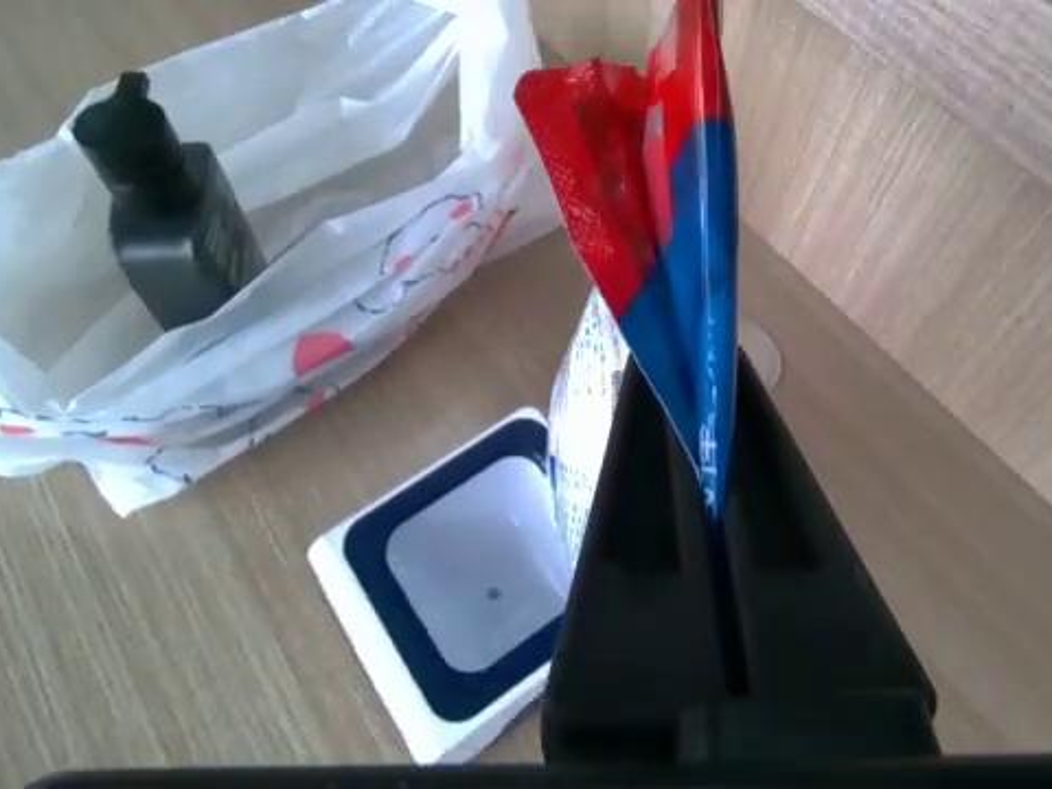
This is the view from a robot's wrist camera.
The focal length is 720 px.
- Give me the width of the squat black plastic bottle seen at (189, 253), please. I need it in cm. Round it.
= 5
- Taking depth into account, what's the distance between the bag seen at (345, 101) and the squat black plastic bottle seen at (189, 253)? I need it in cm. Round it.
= 17
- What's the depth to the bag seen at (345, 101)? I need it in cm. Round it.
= 42
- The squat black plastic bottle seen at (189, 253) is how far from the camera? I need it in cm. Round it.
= 29
